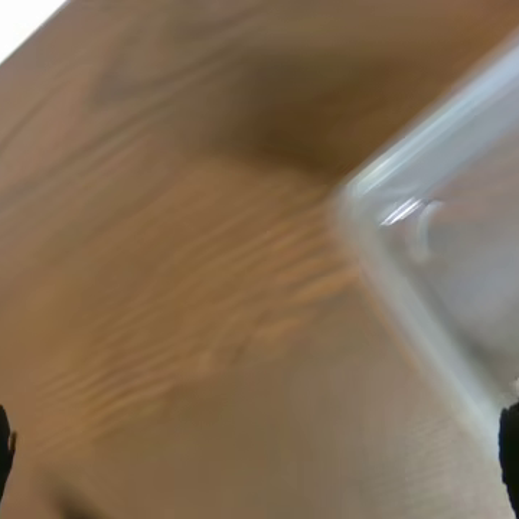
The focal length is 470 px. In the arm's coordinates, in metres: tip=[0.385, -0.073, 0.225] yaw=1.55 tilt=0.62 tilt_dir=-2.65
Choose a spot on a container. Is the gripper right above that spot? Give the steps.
Container: pixel (505, 180)
Where the gripper would land: (382, 337)
Offset right in the image ≈ 0.078 m
Offset up in the image ≈ 0.103 m
Image right, in the arm's axes = (cos(yaw), sin(yaw)) = (cos(1.55), sin(1.55)) = (0.021, 1.000)
Image up, in the arm's axes = (-sin(yaw), cos(yaw)) = (-1.000, 0.021)
Move = offset right × image right + offset up × image up = 0.078 × (0.021, 1.000) + 0.103 × (-1.000, 0.021) = (-0.101, 0.080) m
New position = tip + move = (0.385, -0.073) + (-0.101, 0.080) = (0.284, 0.007) m
Length of the move = √((-0.101)² + 0.080²) = 0.129 m
Lined up (within 0.02 m)? 0.129 ≥ 0.02, so no
